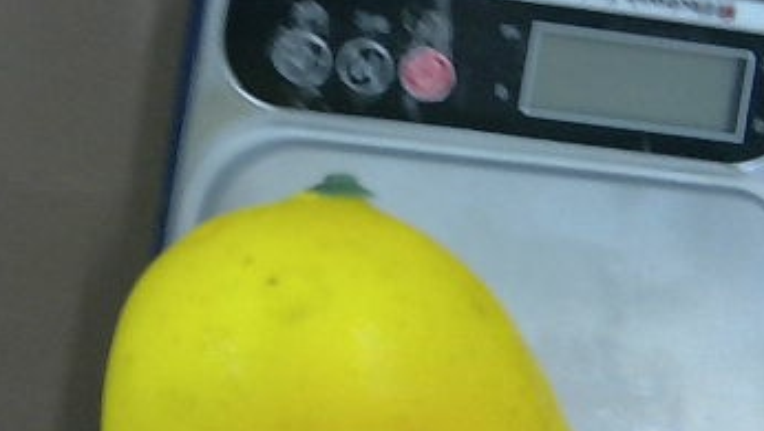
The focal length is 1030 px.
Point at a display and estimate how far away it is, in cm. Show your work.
Location: (637, 80)
Edge pixels: (523, 67), (747, 97)
Apparent span = √((747 − 523)² + (97 − 67)²) = 226 px
True span ≈ 5.4 cm
Distance from the camera = focal length × true span / apparent span = 1030 × 5.4 / 226 = 24.6 cm
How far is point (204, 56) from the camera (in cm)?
22.8
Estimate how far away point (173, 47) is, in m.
0.25
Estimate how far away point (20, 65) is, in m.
0.24
